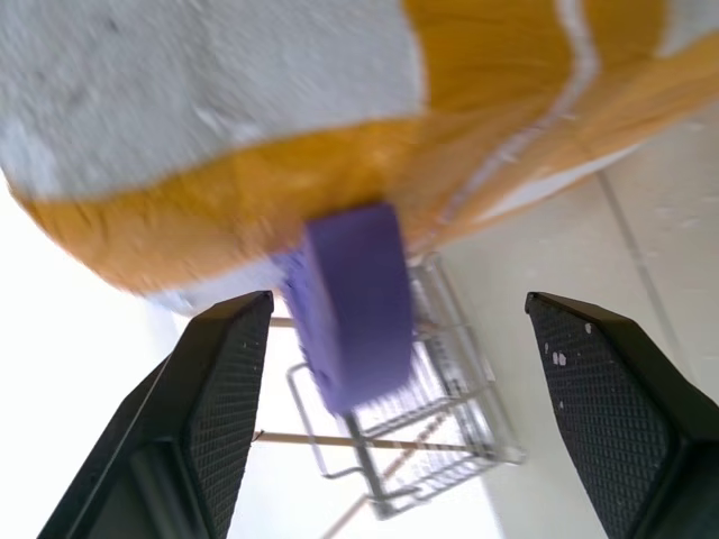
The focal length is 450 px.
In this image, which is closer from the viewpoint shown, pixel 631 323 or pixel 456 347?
pixel 631 323

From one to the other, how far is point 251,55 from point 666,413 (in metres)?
0.078

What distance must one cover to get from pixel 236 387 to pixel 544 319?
6.6 centimetres

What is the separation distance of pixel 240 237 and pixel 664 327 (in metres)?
0.219

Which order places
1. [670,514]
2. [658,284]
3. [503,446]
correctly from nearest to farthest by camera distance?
[670,514] < [658,284] < [503,446]

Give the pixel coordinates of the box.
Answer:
[225,101]

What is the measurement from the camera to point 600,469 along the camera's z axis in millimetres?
77

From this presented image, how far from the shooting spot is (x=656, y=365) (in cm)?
6.8

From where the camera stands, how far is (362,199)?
9.0 centimetres

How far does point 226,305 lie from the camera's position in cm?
8.5

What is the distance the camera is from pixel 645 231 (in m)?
0.211

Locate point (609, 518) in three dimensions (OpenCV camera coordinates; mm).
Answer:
(42, 41, 74)

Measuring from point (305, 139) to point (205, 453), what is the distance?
5.0cm

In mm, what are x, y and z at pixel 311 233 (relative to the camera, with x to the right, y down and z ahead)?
(-9, -8, 89)

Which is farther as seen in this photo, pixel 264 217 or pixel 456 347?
pixel 456 347

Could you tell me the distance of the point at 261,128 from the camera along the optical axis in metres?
0.069

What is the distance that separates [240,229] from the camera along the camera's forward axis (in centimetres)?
9.0

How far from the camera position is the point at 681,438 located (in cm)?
5.9
